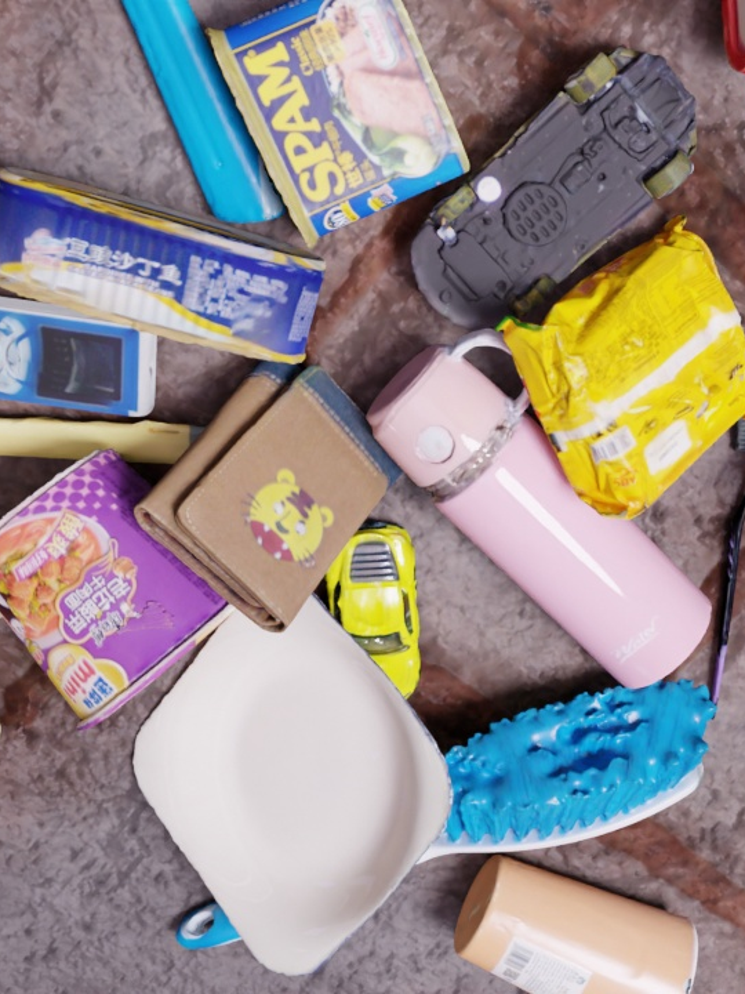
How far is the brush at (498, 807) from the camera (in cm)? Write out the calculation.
Edge pixels: (181, 920), (699, 769)
True size parallel to the image plane ≈ 29.2 cm
Apparent size = sqrt((699 - 181)^2 + (920 - 769)^2) = 540 px
Focal length ≈ 1270 px
Depth = focal length * true size / apparent size = 1270 * 29.2 / 540 = 68.7 cm
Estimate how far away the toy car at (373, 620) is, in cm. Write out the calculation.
Edge pixels: (394, 523), (406, 698)
True size parallel to the image plane ≈ 9.1 cm
Apparent size = sqrt((406 - 394)^2 + (698 - 523)^2) = 175 px
Depth = focal length * true size / apparent size = 1270 * 9.1 / 175 = 66.0 cm
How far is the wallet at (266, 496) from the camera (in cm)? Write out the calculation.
Edge pixels: (350, 398), (198, 577)
True size parallel to the image plane ≈ 11.0 cm
Apparent size = sqrt((350 - 198)^2 + (577 - 398)^2) = 235 px
Depth = focal length * true size / apparent size = 1270 * 11.0 / 235 = 59.4 cm
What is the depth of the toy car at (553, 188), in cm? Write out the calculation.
Edge pixels: (423, 298), (681, 83)
True size parallel to the image plane ≈ 15.9 cm
Apparent size = sqrt((681 - 423)^2 + (298 - 83)^2) = 336 px
Depth = focal length * true size / apparent size = 1270 * 15.9 / 336 = 60.1 cm
